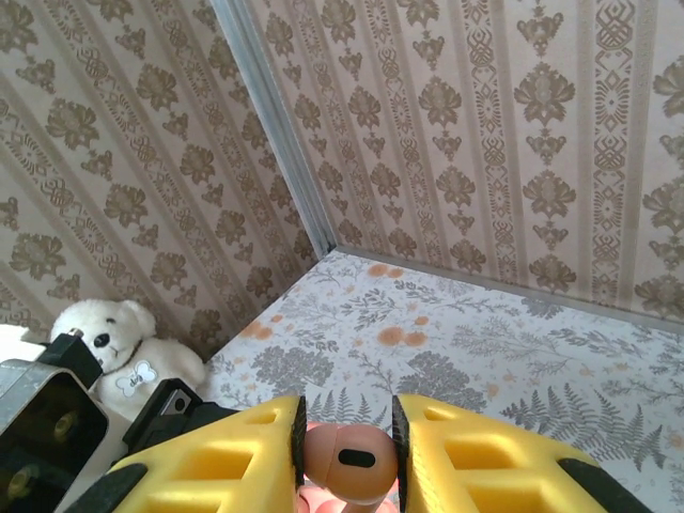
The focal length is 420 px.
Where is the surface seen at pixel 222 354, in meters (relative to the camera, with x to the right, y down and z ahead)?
(-0.220, 0.176, 0.750)

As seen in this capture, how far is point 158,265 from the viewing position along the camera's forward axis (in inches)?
28.47

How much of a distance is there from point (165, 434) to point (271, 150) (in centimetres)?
73.3

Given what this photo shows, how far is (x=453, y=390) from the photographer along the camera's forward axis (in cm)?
54.2

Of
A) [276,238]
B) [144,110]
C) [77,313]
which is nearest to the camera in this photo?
[77,313]

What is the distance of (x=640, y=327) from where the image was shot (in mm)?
533

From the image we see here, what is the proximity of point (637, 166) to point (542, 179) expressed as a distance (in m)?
0.109

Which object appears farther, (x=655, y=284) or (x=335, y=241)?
(x=335, y=241)

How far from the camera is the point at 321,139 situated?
0.799m

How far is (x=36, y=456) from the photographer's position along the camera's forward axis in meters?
0.130

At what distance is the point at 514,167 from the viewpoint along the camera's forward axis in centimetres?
56.8

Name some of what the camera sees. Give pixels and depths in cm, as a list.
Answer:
- held earbud [344, 454]: 8.6 cm

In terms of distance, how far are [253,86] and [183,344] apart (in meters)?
0.486

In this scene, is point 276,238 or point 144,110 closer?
point 144,110

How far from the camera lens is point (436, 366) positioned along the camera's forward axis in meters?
0.583

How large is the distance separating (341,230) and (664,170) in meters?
0.602

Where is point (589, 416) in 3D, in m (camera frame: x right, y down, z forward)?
(0.274, 0.179, 0.462)

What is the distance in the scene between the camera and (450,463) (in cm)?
6.3
